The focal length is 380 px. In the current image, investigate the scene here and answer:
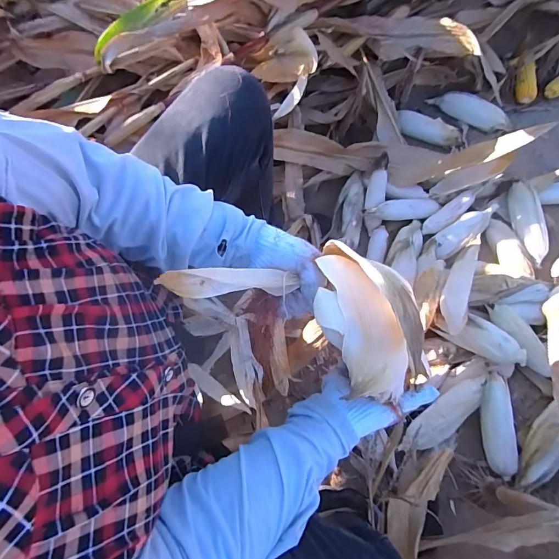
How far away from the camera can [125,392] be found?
274 millimetres

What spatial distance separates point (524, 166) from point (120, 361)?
1183 millimetres

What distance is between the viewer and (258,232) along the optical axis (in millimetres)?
440

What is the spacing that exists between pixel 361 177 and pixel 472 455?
69.4 cm

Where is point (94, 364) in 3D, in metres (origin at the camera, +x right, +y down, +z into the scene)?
(-0.128, 0.059, 0.266)

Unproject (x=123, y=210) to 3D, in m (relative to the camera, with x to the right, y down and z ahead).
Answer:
(-0.155, -0.069, 0.382)

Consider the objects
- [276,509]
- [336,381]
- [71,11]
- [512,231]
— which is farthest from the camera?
[512,231]

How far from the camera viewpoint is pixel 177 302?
44.7cm

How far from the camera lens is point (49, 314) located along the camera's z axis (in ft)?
0.781

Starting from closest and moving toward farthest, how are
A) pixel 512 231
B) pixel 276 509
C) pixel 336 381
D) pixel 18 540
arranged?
pixel 18 540 < pixel 276 509 < pixel 336 381 < pixel 512 231

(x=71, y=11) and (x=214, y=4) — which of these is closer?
(x=214, y=4)

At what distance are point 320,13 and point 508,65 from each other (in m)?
0.583

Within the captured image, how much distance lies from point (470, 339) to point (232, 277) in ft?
2.110

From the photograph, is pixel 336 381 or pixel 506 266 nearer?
pixel 336 381

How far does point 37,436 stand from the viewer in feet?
0.690

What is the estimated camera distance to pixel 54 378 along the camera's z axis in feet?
0.771

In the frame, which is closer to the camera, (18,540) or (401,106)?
(18,540)

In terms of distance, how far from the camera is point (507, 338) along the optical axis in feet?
2.611

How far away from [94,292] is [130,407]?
87 millimetres

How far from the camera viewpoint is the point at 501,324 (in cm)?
80.5

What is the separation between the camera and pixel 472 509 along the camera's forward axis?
2.430 ft

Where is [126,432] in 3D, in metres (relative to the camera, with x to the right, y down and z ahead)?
(-0.109, 0.108, 0.272)

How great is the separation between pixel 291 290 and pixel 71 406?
0.810 feet
